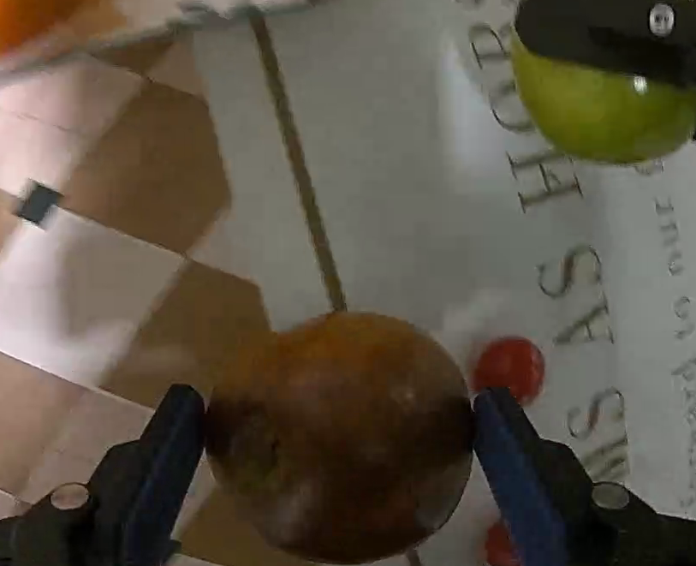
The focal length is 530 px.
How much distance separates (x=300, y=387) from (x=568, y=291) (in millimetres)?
128

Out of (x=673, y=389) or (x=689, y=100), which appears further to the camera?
(x=673, y=389)

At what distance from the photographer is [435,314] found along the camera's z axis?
0.569 ft

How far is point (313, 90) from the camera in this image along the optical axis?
160mm

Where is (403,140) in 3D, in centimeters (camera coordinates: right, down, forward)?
(1.9, -4.7, 16.8)

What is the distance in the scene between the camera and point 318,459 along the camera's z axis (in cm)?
9.3

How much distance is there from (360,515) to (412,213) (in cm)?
10.4

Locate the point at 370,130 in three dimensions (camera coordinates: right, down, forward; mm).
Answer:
(7, -49, 166)

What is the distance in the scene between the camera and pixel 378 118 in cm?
16.6

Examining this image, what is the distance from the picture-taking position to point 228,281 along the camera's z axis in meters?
0.156

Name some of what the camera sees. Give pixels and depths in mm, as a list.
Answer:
- dark brown-red fruit (342, 436): 93 mm

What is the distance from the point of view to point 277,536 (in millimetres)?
101

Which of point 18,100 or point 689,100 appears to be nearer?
point 689,100

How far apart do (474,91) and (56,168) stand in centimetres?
14.3

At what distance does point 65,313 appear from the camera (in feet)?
0.474

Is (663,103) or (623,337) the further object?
(623,337)

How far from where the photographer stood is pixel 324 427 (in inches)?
3.69

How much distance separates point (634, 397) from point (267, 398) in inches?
6.74
